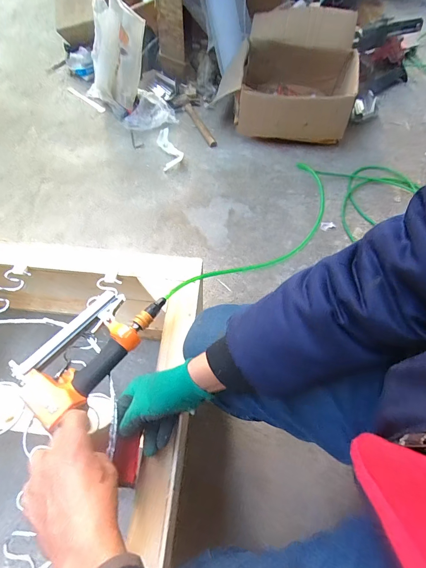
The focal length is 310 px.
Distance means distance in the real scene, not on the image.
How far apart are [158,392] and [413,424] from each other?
306mm

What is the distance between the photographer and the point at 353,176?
3.493 feet

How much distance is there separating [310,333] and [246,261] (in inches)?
24.53

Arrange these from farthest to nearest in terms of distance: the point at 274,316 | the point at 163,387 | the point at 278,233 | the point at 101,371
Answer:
the point at 278,233 > the point at 101,371 > the point at 163,387 > the point at 274,316

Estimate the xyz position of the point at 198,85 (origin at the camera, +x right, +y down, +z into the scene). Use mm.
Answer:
(-64, -897, 1413)

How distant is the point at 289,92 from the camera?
4.088 ft

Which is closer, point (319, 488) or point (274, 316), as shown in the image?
point (274, 316)

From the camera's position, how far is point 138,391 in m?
0.42

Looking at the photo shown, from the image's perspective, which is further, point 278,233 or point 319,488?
point 278,233

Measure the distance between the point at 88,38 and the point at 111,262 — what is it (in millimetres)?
1318

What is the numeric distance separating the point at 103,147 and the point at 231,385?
1.12 meters

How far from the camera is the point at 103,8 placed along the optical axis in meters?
1.16

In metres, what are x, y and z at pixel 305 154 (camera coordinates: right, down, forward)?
(0.330, -0.463, 1.118)

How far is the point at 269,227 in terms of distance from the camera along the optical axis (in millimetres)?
998

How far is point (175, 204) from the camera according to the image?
1.04 meters

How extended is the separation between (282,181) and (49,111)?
1.01m

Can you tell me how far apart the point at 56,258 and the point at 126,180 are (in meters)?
0.57

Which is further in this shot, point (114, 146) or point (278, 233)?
point (114, 146)

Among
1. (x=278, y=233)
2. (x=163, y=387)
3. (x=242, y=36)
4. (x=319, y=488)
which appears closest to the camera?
(x=163, y=387)

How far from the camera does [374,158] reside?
44.55 inches

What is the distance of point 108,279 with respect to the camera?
0.59 metres

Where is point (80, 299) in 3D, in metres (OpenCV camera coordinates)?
(-0.354, 0.043, 0.836)

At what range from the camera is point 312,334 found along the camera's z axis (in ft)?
1.03
